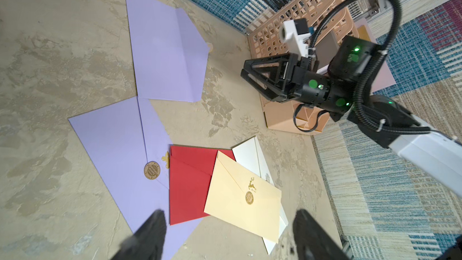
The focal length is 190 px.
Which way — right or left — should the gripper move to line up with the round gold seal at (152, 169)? left
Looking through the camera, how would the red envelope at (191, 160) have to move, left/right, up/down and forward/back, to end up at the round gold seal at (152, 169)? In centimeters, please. 4.8 to the left, 0.1 down, 4.9 back
